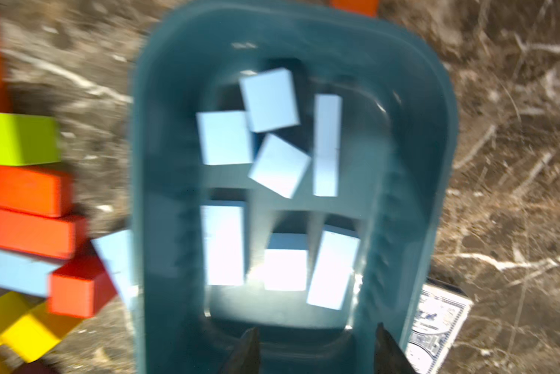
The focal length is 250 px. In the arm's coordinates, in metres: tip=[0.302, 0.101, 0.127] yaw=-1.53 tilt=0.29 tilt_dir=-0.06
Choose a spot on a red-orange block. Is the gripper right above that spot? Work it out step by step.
Red-orange block: at (82, 289)
Where the gripper would land: (311, 238)
Offset right in the image ≈ -0.165 m
Offset up in the image ≈ -0.026 m
Image right, in the arm's axes = (cos(yaw), sin(yaw)) = (cos(-1.53), sin(-1.53)) = (0.041, -0.999)
Image up, in the arm's axes = (-sin(yaw), cos(yaw)) = (0.999, 0.041)
Move = offset right * image right + offset up * image up = -0.165 * (0.041, -0.999) + (-0.026) * (0.999, 0.041) = (-0.033, 0.164) m
Target = tip + move = (0.302, 0.101) + (-0.033, 0.164) = (0.269, 0.265) m
Length of the move = sqrt((-0.033)^2 + 0.164^2) = 0.167 m
Lined up (within 0.02 m)? 0.167 >= 0.02, so no
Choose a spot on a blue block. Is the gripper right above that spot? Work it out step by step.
Blue block: at (266, 88)
Where the gripper would land: (311, 238)
Offset right in the image ≈ -0.028 m
Offset up in the image ≈ 0.101 m
Image right, in the arm's axes = (cos(yaw), sin(yaw)) = (cos(-1.53), sin(-1.53)) = (0.041, -0.999)
Image up, in the arm's axes = (-sin(yaw), cos(yaw)) = (0.999, 0.041)
Move = offset right * image right + offset up * image up = -0.028 * (0.041, -0.999) + 0.101 * (0.999, 0.041) = (0.100, 0.032) m
Target = tip + move = (0.302, 0.101) + (0.100, 0.032) = (0.402, 0.133) m
Length of the move = sqrt(0.100^2 + 0.032^2) = 0.105 m
Lined up (within 0.02 m)? 0.105 >= 0.02, so no
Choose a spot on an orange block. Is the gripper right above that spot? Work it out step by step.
Orange block: at (28, 233)
Where the gripper would land: (311, 238)
Offset right in the image ≈ -0.208 m
Offset up in the image ≈ 0.009 m
Image right, in the arm's axes = (cos(yaw), sin(yaw)) = (cos(-1.53), sin(-1.53)) = (0.041, -0.999)
Image up, in the arm's axes = (-sin(yaw), cos(yaw)) = (0.999, 0.041)
Move = offset right * image right + offset up * image up = -0.208 * (0.041, -0.999) + 0.009 * (0.999, 0.041) = (0.000, 0.208) m
Target = tip + move = (0.302, 0.101) + (0.000, 0.208) = (0.302, 0.309) m
Length of the move = sqrt(0.000^2 + 0.208^2) = 0.208 m
Lined up (within 0.02 m)? 0.208 >= 0.02, so no
